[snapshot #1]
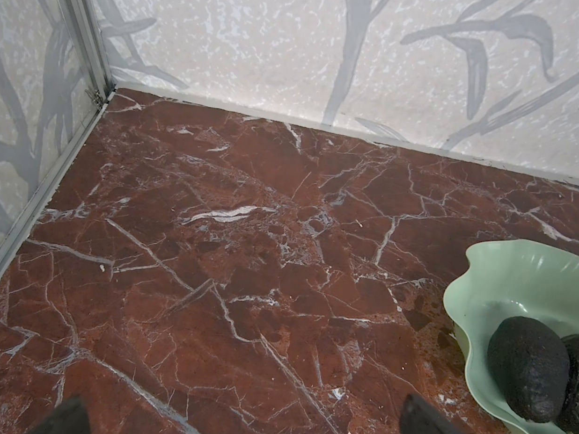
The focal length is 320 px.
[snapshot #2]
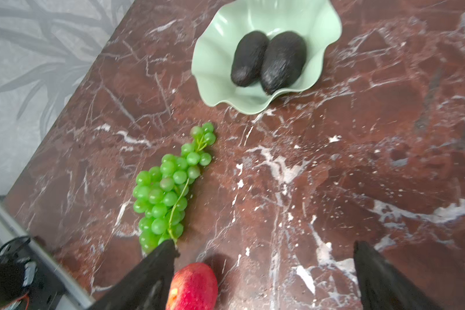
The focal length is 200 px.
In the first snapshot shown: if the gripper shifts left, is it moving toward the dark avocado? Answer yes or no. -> no
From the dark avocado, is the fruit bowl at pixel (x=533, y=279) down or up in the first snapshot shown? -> up
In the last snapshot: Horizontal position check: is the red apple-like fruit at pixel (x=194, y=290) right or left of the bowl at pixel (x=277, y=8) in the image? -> left
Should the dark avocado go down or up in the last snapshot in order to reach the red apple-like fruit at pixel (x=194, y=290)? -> down
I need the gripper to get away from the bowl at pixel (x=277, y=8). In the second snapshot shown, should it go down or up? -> down
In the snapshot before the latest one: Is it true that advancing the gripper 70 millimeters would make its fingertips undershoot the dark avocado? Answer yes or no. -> yes
